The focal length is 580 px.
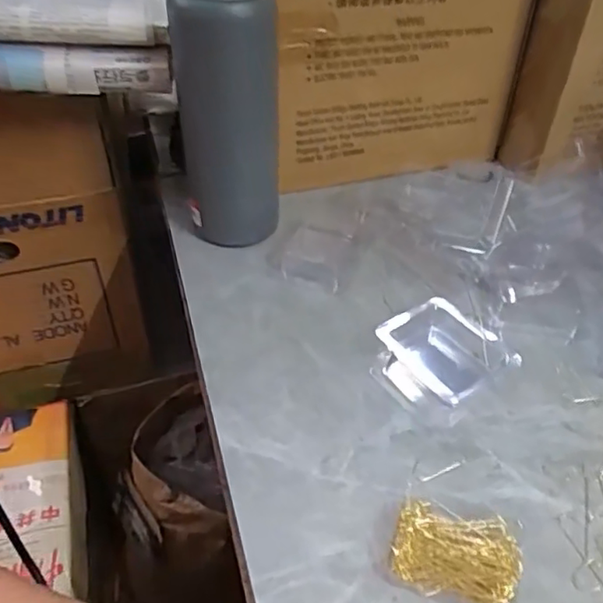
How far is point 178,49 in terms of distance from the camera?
0.483 meters

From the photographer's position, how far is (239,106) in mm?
490

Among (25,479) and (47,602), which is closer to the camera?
(47,602)

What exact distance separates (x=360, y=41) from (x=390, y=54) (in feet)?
0.123

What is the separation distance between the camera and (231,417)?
0.422 m

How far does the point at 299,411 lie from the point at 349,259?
0.613 ft

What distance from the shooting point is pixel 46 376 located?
0.814 metres

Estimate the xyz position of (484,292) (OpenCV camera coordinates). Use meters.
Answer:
(0.166, -0.008, 0.509)

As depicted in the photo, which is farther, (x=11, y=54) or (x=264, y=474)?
(x=11, y=54)

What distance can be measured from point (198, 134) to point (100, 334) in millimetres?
369

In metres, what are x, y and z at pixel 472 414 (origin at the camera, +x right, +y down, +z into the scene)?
(0.128, 0.083, 0.419)

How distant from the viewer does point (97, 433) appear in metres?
0.965

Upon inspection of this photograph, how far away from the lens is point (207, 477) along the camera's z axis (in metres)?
0.758

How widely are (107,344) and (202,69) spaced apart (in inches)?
17.37

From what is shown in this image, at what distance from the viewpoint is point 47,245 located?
68.6cm

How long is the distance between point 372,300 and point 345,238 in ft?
0.296

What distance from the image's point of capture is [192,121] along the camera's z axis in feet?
1.699

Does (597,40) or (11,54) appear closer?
(11,54)

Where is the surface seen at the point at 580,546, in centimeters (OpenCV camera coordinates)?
(17.4, 15.2, 34.7)

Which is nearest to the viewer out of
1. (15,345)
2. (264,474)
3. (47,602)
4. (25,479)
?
(47,602)

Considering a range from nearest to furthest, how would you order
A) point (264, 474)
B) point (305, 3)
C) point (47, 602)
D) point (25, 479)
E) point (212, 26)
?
1. point (47, 602)
2. point (264, 474)
3. point (212, 26)
4. point (305, 3)
5. point (25, 479)

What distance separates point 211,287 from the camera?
526 mm

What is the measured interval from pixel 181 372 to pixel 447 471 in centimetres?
56.0
